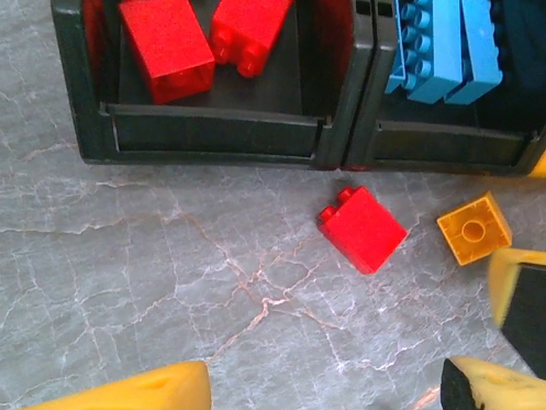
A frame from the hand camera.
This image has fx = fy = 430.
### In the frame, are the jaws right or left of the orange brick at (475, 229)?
left

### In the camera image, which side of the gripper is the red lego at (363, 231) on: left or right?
right

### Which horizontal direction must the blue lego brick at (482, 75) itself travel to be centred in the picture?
left

